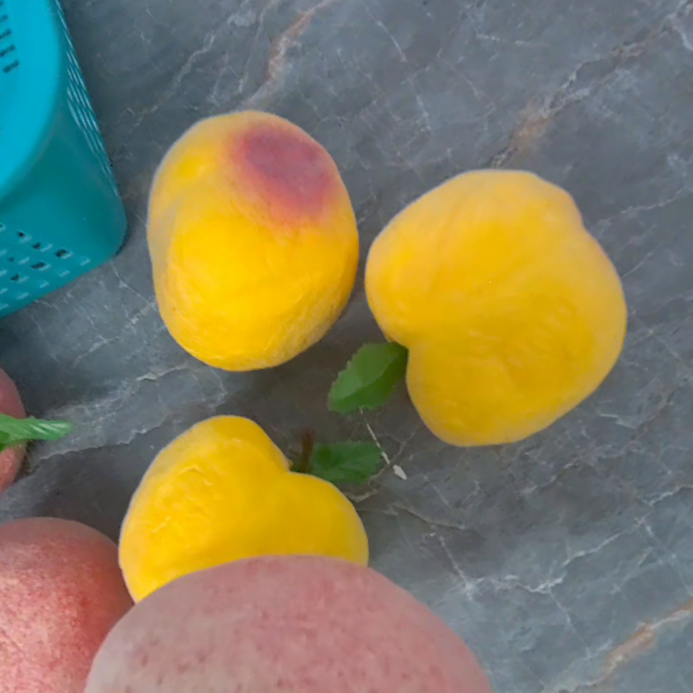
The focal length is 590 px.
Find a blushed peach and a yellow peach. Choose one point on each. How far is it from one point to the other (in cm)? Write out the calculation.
Blushed peach: at (13, 607), depth ≈ 19.2 cm
Yellow peach: at (249, 214), depth ≈ 17.5 cm
Difference in the image plane ≈ 13.7 cm
Depth difference = 19.2 - 17.5 = 1.7 cm
Distance = sqrt(difference in the image plane^2 + depth difference^2) = sqrt(13.7^2 + 1.7^2) = 13.8 cm
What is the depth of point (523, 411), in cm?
16.7
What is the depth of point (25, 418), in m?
0.254
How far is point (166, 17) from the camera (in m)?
0.278
